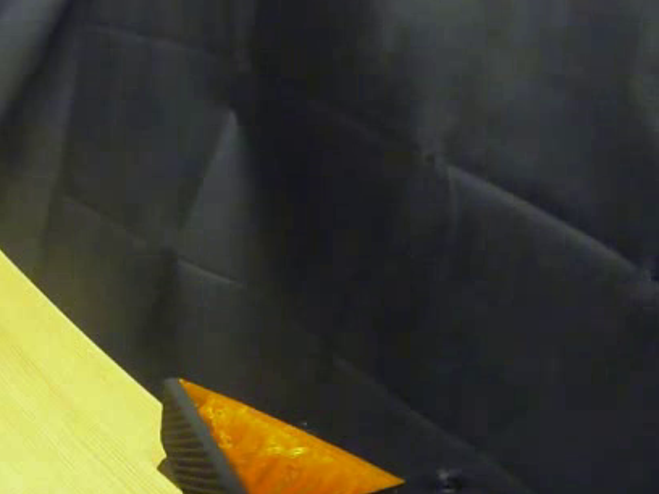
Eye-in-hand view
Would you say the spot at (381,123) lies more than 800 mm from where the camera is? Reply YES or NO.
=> NO
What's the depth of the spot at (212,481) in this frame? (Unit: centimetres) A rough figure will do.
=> ~11 cm
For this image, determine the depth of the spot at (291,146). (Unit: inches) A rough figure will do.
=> ~27 in
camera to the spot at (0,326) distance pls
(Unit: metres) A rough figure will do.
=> ~0.39 m
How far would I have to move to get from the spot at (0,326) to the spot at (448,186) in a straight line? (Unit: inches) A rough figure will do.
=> ~21 in
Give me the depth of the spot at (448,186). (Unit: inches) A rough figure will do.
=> ~25 in
